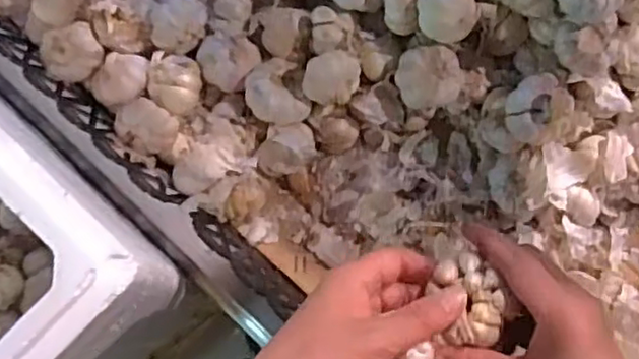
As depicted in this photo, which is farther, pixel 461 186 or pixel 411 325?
pixel 461 186

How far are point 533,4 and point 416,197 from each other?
0.20 metres

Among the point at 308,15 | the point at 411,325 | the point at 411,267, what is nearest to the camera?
the point at 411,325

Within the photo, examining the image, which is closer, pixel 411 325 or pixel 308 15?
pixel 411 325

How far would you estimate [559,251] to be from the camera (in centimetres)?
54.5

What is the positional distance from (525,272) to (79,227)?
0.28 meters

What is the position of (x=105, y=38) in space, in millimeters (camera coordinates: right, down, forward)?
(-179, -121, 580)

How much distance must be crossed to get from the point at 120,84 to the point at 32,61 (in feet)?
0.29

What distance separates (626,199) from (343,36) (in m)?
0.28

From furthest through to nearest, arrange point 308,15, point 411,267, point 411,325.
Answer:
point 308,15, point 411,267, point 411,325

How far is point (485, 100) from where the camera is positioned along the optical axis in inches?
21.88

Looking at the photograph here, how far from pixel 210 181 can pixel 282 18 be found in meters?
0.15

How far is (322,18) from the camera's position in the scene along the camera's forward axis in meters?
0.55

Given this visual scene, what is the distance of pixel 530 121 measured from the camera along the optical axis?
50.7 centimetres

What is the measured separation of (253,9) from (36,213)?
25.6 cm

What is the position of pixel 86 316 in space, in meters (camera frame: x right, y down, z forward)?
(-0.144, 0.085, 0.437)

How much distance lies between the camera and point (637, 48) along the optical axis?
19.81 inches

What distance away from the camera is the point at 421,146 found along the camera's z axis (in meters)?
0.59

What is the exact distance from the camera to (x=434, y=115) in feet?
1.90

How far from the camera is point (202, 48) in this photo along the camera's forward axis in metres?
0.58

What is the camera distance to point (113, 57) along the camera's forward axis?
0.58m

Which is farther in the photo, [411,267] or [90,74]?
[90,74]

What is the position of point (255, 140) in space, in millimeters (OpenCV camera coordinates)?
(-53, -33, 572)
